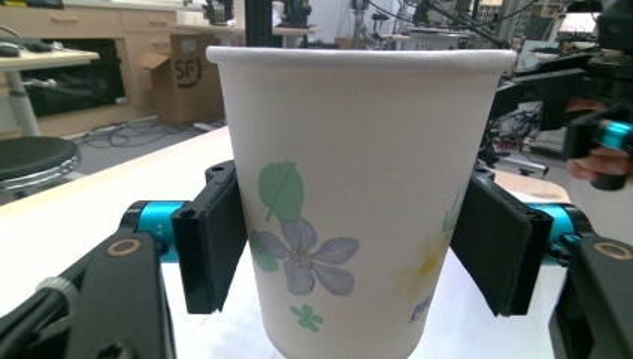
| range to the cup near x=359, y=187 | 0.066 m |
| more remote of the surface at x=32, y=48 and the surface at x=60, y=250 | the surface at x=32, y=48 |
| measured depth of the surface at x=608, y=159 | 0.255 m |
| far object the surface at x=190, y=23 vs the surface at x=67, y=210 | the surface at x=190, y=23 |
| the surface at x=187, y=141 camera depth | 0.547 m |
| sensor-to-surface at x=169, y=141 distance | 2.181 m |
| Euclidean distance the surface at x=608, y=159 to the cup near x=359, y=187 | 0.293 m |
| the surface at x=187, y=141 distance from the surface at x=169, y=141 | 1.816 m |
